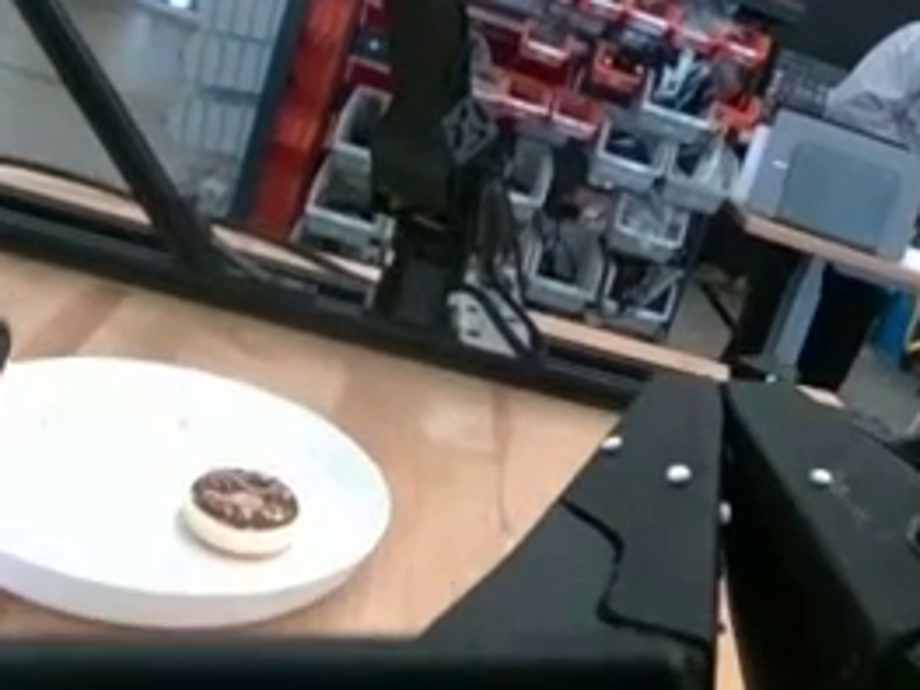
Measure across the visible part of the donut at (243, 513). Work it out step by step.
Actual size ≈ 4.6 cm
Opposite edges: (183, 513), (299, 513)
Size in the image = 299 - 183 = 116 px
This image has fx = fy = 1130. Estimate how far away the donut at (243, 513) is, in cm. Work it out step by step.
Depth = focal length × actual size / size in the image = 1130 × 4.6 / 116 = 44.8 cm
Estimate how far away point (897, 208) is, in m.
2.275
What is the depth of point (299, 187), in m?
2.471
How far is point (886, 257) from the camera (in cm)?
227.5
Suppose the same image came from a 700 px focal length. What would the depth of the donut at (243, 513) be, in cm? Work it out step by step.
Depth = focal length × actual size / size in the image = 700 × 4.6 / 116 = 27.8 cm
